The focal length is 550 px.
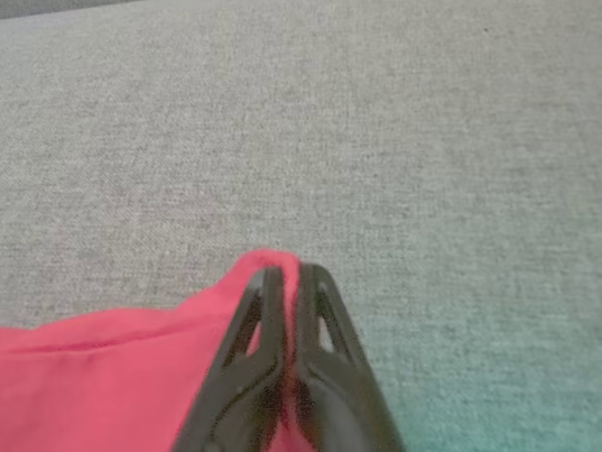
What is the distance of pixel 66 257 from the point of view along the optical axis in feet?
0.474

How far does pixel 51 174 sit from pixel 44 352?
0.066 m

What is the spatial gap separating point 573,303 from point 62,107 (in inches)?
6.64

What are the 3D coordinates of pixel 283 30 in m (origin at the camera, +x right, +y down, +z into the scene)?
(-0.007, -0.072, 0.206)

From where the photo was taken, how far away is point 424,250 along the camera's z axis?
133 millimetres

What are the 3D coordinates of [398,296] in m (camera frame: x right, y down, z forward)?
(0.022, 0.016, 0.126)

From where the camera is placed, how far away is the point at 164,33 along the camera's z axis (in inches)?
8.55

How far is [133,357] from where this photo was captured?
4.57 inches

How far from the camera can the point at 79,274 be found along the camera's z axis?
0.460ft

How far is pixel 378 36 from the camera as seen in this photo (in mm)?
196

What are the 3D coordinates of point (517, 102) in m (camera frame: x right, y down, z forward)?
(0.063, -0.036, 0.163)

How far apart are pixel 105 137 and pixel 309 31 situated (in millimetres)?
83

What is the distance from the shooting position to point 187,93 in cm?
18.5

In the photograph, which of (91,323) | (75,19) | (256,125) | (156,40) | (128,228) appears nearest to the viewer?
(91,323)

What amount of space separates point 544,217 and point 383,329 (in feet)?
0.163

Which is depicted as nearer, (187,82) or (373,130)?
(373,130)

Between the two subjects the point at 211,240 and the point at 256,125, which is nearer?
the point at 211,240

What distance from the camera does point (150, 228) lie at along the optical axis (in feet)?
0.483

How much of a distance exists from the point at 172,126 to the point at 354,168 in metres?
0.062

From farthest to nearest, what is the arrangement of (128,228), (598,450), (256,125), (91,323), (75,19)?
(75,19)
(256,125)
(128,228)
(91,323)
(598,450)

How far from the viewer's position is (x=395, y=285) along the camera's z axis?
0.421 feet

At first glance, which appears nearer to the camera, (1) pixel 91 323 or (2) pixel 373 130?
(1) pixel 91 323

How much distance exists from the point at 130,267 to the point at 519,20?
153 mm
